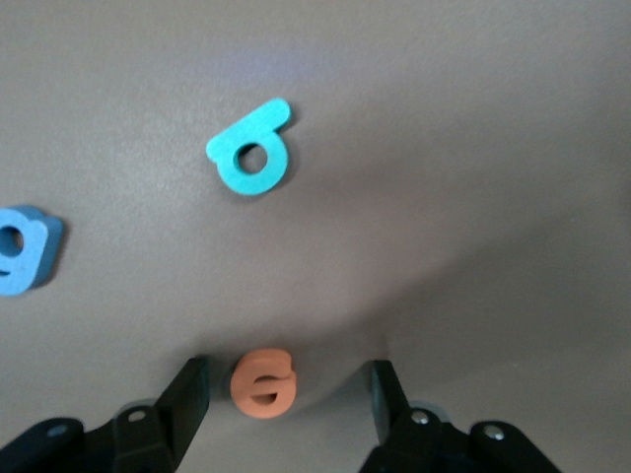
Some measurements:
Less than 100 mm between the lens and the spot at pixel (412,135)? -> No
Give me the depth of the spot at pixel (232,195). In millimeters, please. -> 140 mm
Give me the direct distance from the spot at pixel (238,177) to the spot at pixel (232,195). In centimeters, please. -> 1.2 cm
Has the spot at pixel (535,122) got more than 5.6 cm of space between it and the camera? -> Yes
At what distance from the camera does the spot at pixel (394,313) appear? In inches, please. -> 5.8 in
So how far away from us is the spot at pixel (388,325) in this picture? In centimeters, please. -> 14.9 cm
